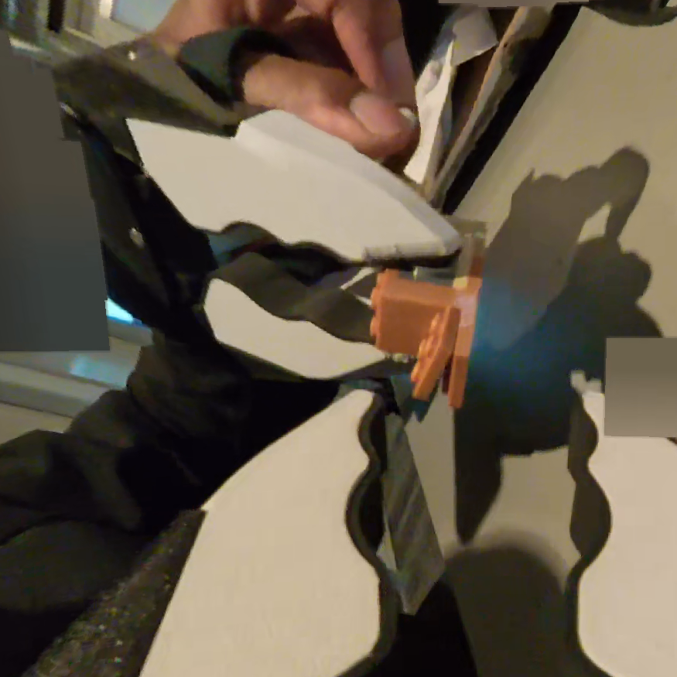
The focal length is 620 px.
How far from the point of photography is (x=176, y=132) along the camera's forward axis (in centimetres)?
17.9

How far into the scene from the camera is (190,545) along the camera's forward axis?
0.292ft

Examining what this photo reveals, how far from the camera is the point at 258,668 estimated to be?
0.07m

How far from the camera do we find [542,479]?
0.729 feet

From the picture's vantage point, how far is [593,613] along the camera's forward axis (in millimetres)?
67

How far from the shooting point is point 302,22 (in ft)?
0.69

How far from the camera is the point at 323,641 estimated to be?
7.0 cm

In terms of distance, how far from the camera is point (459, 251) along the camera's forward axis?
0.519 ft

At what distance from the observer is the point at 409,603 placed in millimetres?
2343
